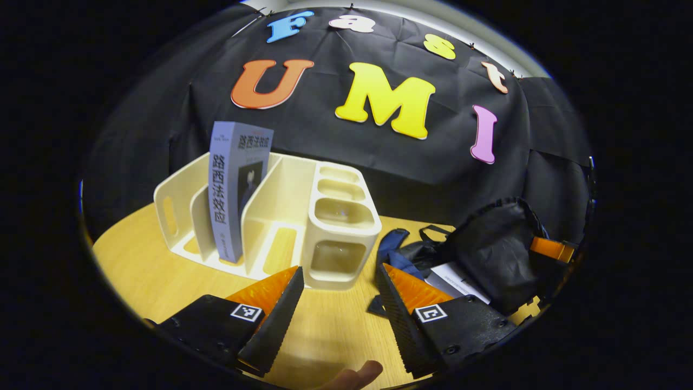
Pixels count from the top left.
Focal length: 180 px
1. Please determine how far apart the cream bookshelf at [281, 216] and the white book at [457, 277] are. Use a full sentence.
The segment joining the cream bookshelf at [281, 216] and the white book at [457, 277] has a length of 42.9 centimetres.
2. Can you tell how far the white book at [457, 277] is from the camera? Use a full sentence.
The distance from the camera to the white book at [457, 277] is 25.4 centimetres.
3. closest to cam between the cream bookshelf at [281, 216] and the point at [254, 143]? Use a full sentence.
Between the cream bookshelf at [281, 216] and the point at [254, 143], the one more in the foreground is the point at [254, 143].
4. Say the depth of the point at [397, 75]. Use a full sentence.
The point at [397, 75] has a depth from the camera of 47.5 centimetres.
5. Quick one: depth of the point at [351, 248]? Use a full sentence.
In camera coordinates, the point at [351, 248] has a depth of 21.8 centimetres.
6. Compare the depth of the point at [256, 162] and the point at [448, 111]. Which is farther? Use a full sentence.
Comparing the point at [256, 162] with the point at [448, 111], the object at greater depth is the point at [448, 111].
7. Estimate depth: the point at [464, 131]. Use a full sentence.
Relative to the camera, the point at [464, 131] sits at a depth of 51.9 centimetres.
